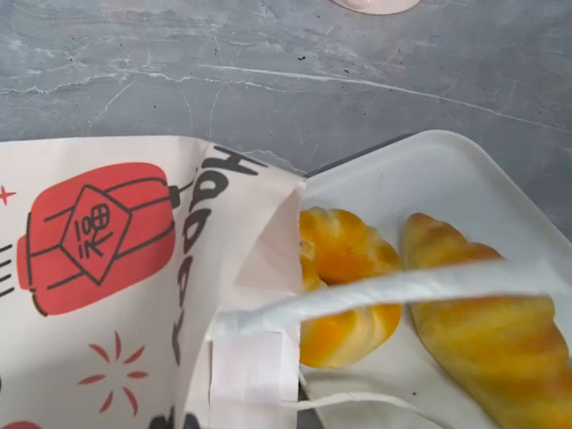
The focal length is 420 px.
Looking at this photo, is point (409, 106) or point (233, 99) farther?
point (409, 106)

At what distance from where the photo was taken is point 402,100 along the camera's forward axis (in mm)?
418

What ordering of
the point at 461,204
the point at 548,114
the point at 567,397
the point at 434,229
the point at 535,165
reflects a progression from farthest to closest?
the point at 548,114
the point at 535,165
the point at 461,204
the point at 434,229
the point at 567,397

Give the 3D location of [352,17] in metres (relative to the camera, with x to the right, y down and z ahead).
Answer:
(0.063, -0.193, 0.465)

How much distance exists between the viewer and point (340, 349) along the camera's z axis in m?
0.254

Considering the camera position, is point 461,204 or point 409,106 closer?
point 461,204

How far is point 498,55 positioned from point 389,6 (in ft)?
0.367

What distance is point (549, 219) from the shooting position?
385mm

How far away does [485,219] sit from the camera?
36.7 cm

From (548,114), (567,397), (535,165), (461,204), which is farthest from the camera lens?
(548,114)

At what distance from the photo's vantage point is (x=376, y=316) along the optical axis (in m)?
0.255

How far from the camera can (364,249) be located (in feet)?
0.912

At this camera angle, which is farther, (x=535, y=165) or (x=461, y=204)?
(x=535, y=165)

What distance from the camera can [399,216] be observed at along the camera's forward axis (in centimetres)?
35.3

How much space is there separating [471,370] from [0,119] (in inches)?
15.35

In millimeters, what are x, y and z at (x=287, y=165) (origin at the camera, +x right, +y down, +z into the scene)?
(-3, -38, 361)

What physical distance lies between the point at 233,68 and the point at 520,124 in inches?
10.08

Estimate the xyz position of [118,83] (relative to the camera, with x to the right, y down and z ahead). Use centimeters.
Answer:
(-15.6, -11.5, 36.4)

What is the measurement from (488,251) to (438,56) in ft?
0.728

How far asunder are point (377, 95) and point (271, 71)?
0.099m

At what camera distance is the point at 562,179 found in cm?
40.7

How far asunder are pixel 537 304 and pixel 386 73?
231 mm

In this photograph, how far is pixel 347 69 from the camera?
16.73 inches
